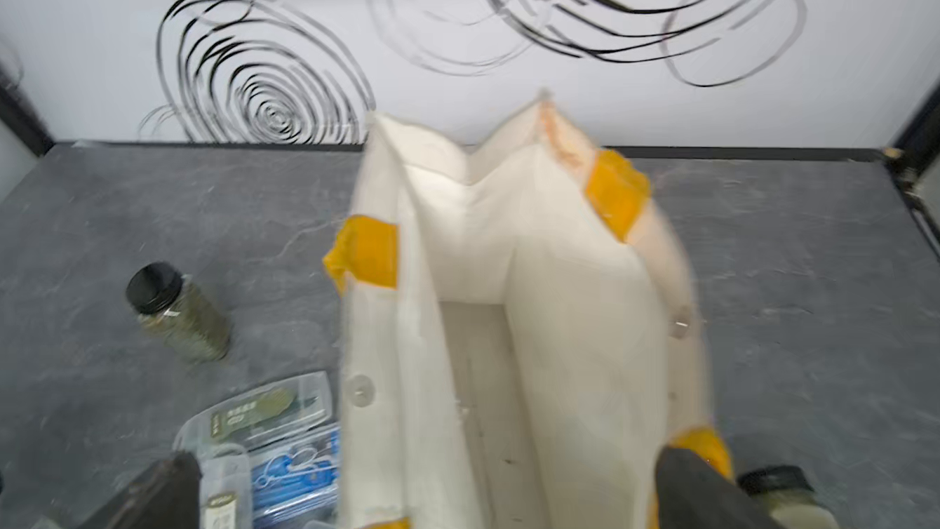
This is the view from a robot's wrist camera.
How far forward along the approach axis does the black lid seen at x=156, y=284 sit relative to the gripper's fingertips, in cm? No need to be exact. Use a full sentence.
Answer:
The forward offset of the black lid seen at x=156, y=284 from the gripper's fingertips along the tool axis is 26 cm.
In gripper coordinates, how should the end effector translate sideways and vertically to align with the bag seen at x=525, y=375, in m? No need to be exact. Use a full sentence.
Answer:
To line the gripper up with the bag seen at x=525, y=375 in its own frame, it should move 0.08 m right and 0.20 m down.
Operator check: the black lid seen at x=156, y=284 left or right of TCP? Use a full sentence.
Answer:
Relative to the gripper, the black lid seen at x=156, y=284 is on the left.
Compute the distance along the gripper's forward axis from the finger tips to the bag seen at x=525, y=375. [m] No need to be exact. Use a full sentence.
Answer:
The approach depth from the fingertips to the bag seen at x=525, y=375 is about 0.23 m.
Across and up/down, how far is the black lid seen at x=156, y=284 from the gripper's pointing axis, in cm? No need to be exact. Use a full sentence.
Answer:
The alignment correction needed for the black lid seen at x=156, y=284 in gripper coordinates is 23 cm left and 15 cm down.
